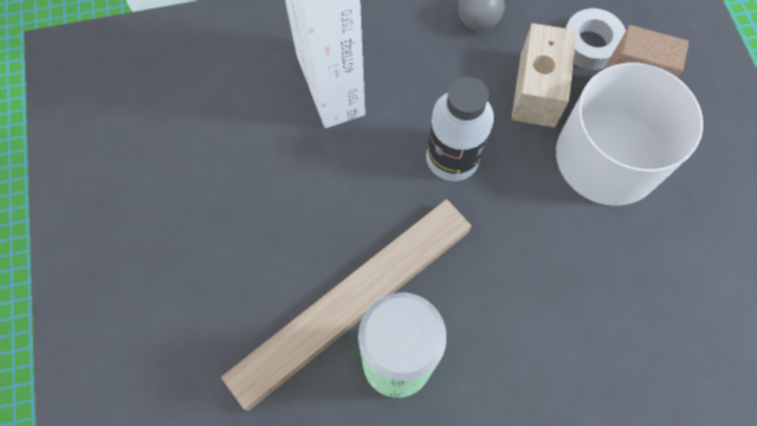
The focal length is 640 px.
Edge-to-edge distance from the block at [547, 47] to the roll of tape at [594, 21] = 0.5cm
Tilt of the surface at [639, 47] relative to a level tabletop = 0°
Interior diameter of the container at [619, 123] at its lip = 9.3cm
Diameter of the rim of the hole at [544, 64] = 2.0cm
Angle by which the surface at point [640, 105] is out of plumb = 1°
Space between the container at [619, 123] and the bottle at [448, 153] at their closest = 6.8cm
